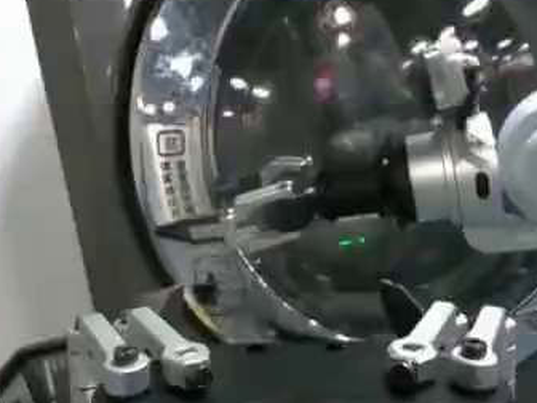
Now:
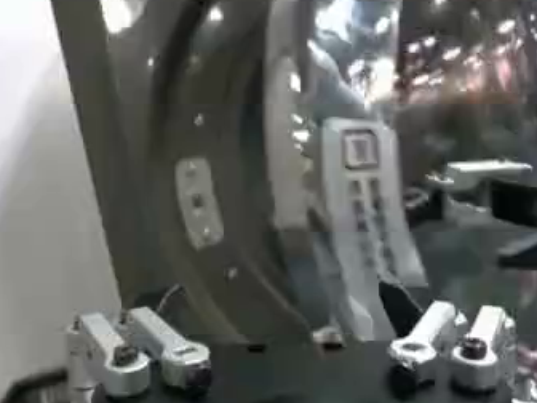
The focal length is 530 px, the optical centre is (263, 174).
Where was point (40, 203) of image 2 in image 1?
[45, 182]
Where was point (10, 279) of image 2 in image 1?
[15, 255]
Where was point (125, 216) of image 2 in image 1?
[88, 191]
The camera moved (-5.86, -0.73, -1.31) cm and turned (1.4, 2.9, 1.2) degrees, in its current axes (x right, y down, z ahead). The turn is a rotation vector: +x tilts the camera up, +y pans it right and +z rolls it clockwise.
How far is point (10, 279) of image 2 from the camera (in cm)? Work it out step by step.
In image 1: (15, 255)
Lens distortion: small
Corrected for the turn = (15, 255) rotated by (-1.4, -2.9, -1.2) degrees = (-18, 276)
Shift in x = -18 - 10 = -28 px
Pixels from centre = -18 - 263 = -281 px
Depth = (focal length * move right - pixels from centre * move ahead) / shift = (530 * (-5.86) - (-281) * (-1.31)) / (-28) = (-3105.8 - 368.11) / (-28) = -3473.91 / (-28) = 124.1 cm
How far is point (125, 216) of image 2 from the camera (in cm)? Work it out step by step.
In image 1: (88, 191)
Lens distortion: small
Corrected for the turn = (88, 191) rotated by (-1.4, -2.9, -1.2) degrees = (58, 208)
Shift in x = 58 - 125 = -67 px
Pixels from centre = 58 - 263 = -205 px
Depth = (focal length * move right - pixels from centre * move ahead) / shift = (530 * (-5.86) - (-205) * (-1.31)) / (-67) = (-3105.8 - 268.55) / (-67) = -3374.35 / (-67) = 50.4 cm
